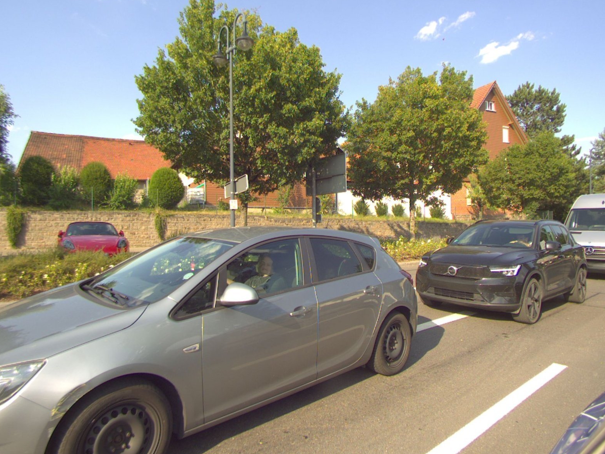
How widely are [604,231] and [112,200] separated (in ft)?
71.2

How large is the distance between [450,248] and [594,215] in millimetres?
9548

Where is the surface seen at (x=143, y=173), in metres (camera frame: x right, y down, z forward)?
(-15.48, -4.97, 36.69)

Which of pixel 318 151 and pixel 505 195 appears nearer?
pixel 318 151

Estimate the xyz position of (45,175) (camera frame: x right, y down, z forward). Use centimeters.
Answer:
(-1355, -261, 1957)

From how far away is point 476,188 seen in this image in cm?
3422

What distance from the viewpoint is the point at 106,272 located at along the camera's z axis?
3404 mm

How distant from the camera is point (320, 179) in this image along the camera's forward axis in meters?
15.3

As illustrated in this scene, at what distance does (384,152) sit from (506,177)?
11512 millimetres

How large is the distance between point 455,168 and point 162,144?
45.4ft

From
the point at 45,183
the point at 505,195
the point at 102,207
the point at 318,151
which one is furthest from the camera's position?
the point at 505,195

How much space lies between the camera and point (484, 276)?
609 centimetres

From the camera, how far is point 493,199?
26.2m

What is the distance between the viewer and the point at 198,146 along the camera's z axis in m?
12.3

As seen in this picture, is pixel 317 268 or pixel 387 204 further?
pixel 387 204

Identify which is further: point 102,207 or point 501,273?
point 102,207

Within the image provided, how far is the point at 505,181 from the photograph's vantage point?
85.7ft

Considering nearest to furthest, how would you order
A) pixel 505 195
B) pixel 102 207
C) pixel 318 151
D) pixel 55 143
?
pixel 318 151
pixel 102 207
pixel 505 195
pixel 55 143

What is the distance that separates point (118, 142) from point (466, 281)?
4298 centimetres

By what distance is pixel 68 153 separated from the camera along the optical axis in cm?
3642

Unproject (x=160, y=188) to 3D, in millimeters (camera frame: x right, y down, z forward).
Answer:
(-8220, -2152, 21847)

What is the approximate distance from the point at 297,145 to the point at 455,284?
7892 mm

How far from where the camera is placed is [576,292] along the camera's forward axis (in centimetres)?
786
